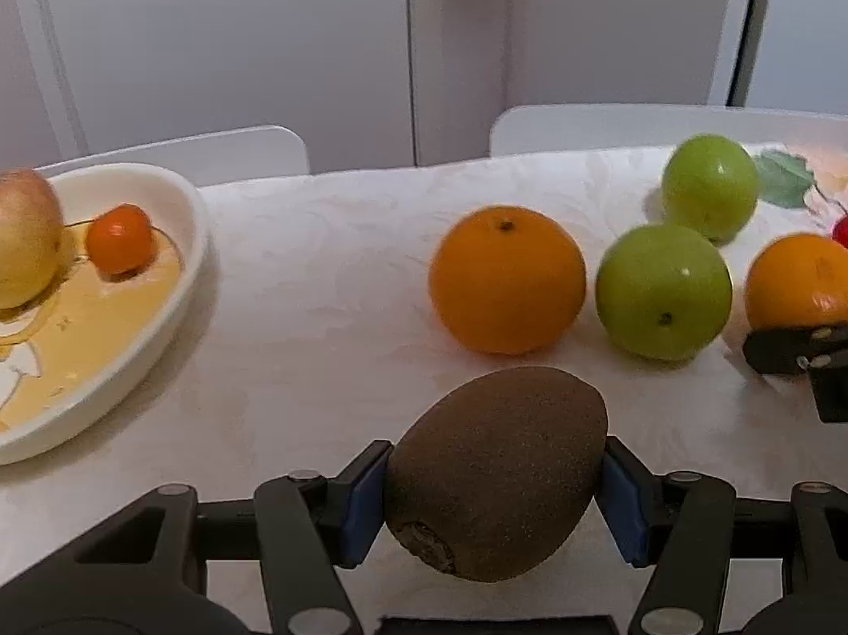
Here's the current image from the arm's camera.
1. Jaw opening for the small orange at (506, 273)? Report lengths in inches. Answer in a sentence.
The small orange at (506, 273) measures 2.3 inches across.
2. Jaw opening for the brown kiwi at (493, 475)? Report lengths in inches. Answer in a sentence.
The brown kiwi at (493, 475) measures 1.7 inches across.
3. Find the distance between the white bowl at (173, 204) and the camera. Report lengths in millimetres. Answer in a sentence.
From the viewpoint of this photo, the white bowl at (173, 204) is 267 millimetres away.
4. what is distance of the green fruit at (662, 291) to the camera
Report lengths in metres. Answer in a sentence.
From where the picture was taken, the green fruit at (662, 291) is about 0.209 metres away.
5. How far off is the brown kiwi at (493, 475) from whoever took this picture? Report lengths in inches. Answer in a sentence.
The z-distance from the camera to the brown kiwi at (493, 475) is 4.9 inches.
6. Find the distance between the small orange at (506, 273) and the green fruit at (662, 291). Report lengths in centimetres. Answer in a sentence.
A string stretched from the small orange at (506, 273) to the green fruit at (662, 291) would measure 5.6 centimetres.
